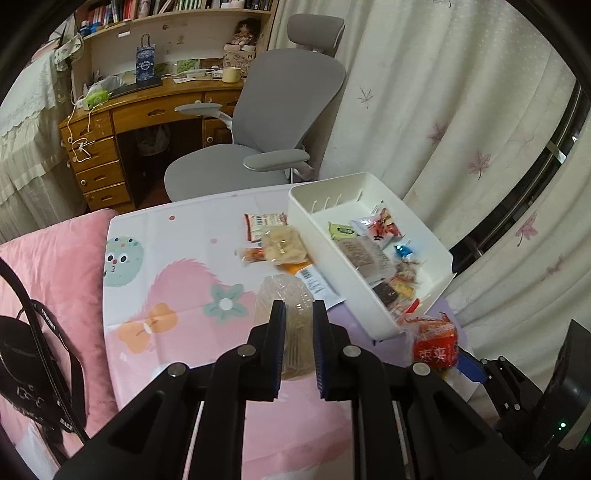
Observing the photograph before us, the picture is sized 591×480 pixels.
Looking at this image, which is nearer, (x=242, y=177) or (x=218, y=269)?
(x=218, y=269)

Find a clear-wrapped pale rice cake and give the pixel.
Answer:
(285, 296)

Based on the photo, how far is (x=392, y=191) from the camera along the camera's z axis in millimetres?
538

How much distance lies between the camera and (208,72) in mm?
1008

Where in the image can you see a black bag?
(23, 350)

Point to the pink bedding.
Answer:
(55, 259)

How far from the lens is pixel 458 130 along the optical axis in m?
0.307

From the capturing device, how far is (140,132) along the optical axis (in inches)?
44.13

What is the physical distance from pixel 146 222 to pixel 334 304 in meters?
0.409

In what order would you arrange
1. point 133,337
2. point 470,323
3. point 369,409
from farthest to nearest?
point 470,323 > point 133,337 > point 369,409

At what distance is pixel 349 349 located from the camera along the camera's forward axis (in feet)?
0.256

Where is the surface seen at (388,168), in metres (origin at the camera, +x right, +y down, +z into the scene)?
(0.250, -0.216, 0.538)

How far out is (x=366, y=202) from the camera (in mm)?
557

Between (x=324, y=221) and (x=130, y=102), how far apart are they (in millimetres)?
1091

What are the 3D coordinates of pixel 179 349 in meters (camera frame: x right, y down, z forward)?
(-0.171, 0.149, 0.286)

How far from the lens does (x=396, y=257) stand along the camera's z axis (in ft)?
1.500

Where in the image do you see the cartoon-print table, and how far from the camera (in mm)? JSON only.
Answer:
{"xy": [178, 236], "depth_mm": 403}

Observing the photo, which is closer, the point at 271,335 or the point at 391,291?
the point at 271,335

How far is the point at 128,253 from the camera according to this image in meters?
0.355

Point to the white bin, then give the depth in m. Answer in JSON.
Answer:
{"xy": [373, 312], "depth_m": 0.320}

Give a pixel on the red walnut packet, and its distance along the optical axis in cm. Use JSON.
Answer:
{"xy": [436, 344], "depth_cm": 15.2}

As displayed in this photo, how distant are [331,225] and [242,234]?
0.186m

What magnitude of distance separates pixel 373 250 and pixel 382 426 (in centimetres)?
38.1
